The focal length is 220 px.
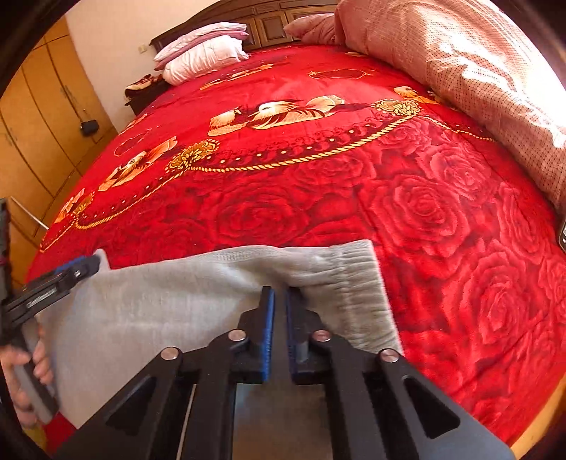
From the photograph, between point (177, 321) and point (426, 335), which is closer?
point (426, 335)

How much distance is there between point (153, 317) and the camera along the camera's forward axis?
4.47 inches

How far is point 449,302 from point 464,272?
25 millimetres

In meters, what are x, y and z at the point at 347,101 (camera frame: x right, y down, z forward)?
(0.094, -0.200, 0.265)

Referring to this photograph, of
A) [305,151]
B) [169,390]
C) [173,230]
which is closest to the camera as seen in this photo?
[169,390]

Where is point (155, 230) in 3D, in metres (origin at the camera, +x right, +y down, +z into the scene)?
(-0.122, -0.006, 0.181)

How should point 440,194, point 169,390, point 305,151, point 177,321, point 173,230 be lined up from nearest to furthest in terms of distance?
point 169,390 < point 177,321 < point 440,194 < point 173,230 < point 305,151

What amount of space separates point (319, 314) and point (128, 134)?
84.5 cm

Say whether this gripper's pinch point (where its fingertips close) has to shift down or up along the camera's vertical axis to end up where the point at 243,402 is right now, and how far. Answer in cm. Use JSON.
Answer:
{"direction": "down", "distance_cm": 4.8}

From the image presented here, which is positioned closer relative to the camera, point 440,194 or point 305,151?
point 440,194

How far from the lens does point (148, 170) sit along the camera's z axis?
0.889 ft

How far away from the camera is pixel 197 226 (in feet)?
0.559

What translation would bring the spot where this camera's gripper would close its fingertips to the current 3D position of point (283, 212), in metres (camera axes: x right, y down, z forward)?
(-0.001, -0.055, 0.031)

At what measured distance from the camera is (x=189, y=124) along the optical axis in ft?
1.153

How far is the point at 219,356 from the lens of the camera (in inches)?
2.48

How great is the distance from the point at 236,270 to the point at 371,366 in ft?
0.273

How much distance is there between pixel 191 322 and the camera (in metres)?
0.109

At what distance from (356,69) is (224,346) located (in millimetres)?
620

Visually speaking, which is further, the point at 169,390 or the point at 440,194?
the point at 440,194

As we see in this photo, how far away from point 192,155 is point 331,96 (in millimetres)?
229

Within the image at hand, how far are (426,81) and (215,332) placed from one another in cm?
49.2

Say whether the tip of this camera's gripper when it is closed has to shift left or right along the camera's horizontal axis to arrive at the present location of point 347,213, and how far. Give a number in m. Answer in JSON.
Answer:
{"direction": "right", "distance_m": 0.043}

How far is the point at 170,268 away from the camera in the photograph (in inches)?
4.81

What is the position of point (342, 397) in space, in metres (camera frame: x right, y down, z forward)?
(0.016, 0.044, 0.046)

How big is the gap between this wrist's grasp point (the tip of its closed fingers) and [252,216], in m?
0.067

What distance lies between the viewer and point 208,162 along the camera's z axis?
0.230 m

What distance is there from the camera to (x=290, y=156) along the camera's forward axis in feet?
0.655
